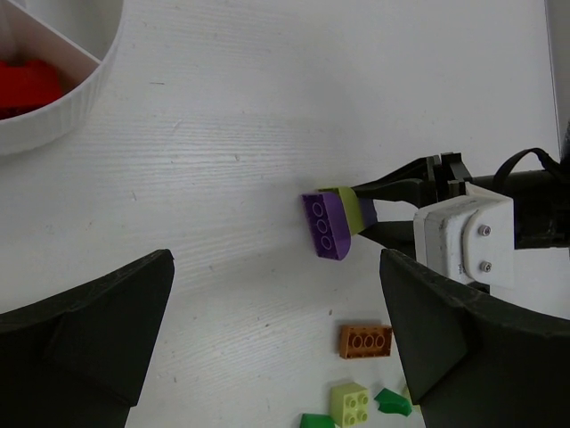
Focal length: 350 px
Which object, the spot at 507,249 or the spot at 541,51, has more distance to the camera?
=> The spot at 541,51 lies farther out.
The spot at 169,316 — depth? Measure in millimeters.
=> Estimated at 262 millimeters.
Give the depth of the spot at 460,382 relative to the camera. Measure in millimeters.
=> It's 82 millimeters away.
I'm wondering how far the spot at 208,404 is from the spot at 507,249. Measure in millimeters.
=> Approximately 241 millimeters.
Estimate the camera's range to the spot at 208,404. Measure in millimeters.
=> 276 millimeters from the camera.
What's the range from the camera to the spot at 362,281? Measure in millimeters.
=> Around 366 millimeters.
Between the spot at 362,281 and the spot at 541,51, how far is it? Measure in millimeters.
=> Roughly 565 millimeters in a straight line.
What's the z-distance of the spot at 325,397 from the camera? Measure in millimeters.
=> Around 337 millimeters.
